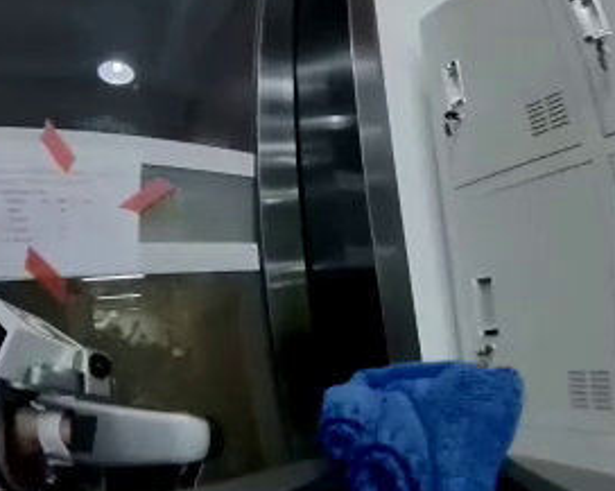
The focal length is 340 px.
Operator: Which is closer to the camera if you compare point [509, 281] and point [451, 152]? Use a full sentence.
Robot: Comparing point [509, 281] and point [451, 152], the smaller distance from the camera belongs to point [509, 281].
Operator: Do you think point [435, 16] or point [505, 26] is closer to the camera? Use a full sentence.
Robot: Between point [435, 16] and point [505, 26], the lens is nearest to point [505, 26].
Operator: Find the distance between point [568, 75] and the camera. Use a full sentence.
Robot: The distance from the camera to point [568, 75] is 40.2 cm.
